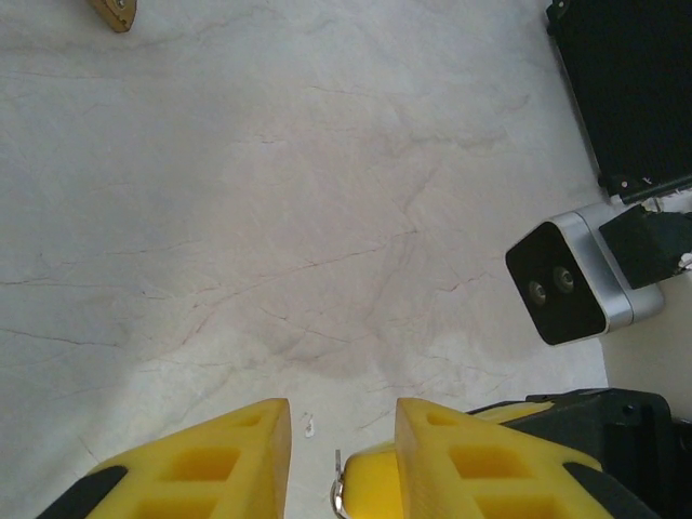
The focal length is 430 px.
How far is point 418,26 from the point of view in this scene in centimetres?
39.4

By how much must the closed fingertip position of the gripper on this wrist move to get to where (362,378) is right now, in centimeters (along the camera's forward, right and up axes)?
(16.2, 1.3, -3.6)

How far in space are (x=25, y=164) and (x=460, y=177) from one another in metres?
0.30

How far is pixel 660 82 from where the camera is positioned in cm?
47.7

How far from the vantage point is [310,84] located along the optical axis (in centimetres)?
29.4

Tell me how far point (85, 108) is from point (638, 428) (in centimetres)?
25.1

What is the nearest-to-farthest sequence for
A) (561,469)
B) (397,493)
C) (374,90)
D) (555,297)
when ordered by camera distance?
(561,469), (397,493), (555,297), (374,90)

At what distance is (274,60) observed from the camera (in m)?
0.28

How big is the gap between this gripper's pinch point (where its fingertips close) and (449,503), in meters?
0.04

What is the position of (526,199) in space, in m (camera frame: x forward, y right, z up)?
(0.426, 0.188, 0.062)

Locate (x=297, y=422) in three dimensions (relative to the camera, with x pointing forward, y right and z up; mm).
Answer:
(224, -22, -85)

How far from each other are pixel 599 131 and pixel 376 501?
1.894 feet

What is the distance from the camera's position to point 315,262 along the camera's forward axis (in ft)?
0.84

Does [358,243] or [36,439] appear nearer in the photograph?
[36,439]

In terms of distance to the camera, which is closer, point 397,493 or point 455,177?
point 397,493

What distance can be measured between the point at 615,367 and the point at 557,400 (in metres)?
0.04

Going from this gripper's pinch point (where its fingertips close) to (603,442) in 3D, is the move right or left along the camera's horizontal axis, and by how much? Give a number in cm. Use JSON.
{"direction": "right", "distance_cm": 6.6}

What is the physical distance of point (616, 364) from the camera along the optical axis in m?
0.15

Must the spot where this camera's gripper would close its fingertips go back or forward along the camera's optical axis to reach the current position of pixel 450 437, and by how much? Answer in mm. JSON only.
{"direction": "back", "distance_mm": 21}

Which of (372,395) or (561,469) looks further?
(372,395)

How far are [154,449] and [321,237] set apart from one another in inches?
7.96

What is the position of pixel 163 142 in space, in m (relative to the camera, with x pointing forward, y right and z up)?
(0.221, -0.092, 0.062)

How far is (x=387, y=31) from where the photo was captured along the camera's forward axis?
0.36m

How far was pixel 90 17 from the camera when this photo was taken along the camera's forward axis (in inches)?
8.46

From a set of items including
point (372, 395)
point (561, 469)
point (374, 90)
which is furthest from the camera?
point (374, 90)

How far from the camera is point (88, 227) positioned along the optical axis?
0.622 ft
